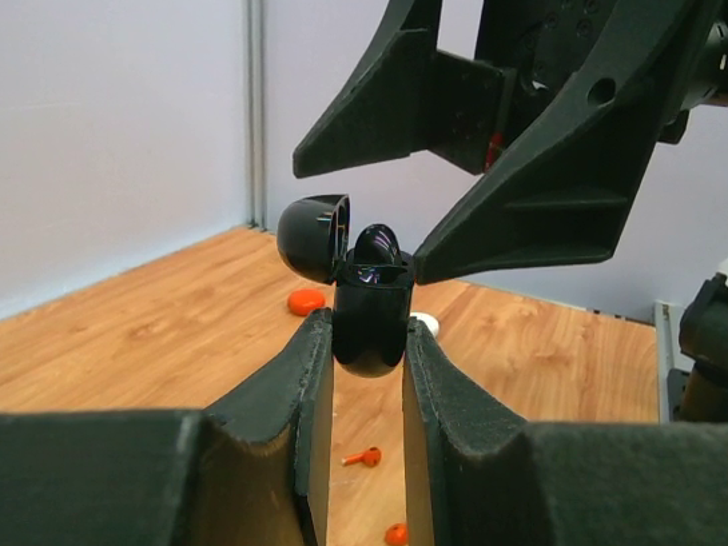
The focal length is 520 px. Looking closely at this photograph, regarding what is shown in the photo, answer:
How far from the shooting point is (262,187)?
1030 millimetres

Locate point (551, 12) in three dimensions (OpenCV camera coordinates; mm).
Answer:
(71, -99, 193)

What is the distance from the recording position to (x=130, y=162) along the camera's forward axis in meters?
0.765

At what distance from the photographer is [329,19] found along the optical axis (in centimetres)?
86.2

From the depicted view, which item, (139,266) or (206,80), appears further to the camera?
(206,80)

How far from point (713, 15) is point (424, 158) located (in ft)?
2.382

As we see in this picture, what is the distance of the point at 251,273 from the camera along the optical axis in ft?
2.595

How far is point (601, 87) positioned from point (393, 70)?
3.98 inches

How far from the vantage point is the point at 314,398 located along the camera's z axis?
0.283 feet

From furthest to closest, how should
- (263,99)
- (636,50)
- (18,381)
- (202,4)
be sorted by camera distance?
(263,99) > (202,4) > (18,381) > (636,50)

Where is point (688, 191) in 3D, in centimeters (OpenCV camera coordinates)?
(45.3, -11.4, 71.3)

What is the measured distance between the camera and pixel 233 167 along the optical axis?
3.183 feet

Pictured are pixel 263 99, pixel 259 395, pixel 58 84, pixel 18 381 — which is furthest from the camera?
pixel 263 99

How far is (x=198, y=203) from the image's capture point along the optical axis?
912 mm

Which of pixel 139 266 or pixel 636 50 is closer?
pixel 636 50

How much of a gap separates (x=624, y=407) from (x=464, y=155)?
1.339 ft

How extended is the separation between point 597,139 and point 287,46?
0.846 meters

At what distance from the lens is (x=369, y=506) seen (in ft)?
0.179

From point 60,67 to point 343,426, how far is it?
0.734m

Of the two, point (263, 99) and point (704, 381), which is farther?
point (263, 99)

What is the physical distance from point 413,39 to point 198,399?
1.321 feet

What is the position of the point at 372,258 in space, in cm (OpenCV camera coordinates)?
(0.2, -0.4, 14.9)

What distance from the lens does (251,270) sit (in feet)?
2.630
